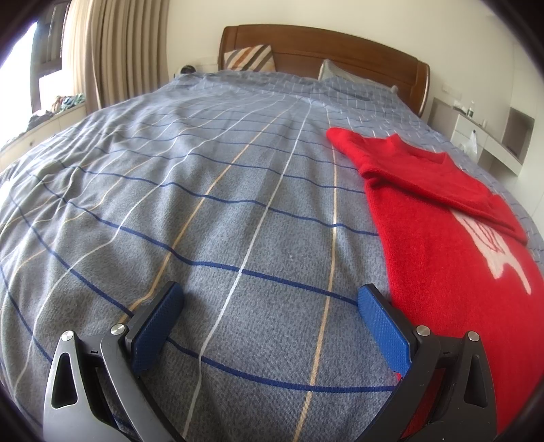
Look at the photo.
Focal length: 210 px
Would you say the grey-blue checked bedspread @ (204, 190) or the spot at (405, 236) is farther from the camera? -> The grey-blue checked bedspread @ (204, 190)
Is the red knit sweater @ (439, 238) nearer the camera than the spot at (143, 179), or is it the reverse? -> The red knit sweater @ (439, 238)
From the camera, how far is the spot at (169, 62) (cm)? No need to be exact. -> 154 cm
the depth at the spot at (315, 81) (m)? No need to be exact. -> 1.09 m
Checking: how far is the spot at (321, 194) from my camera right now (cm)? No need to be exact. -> 16 cm
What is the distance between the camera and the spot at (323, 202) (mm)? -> 155 mm
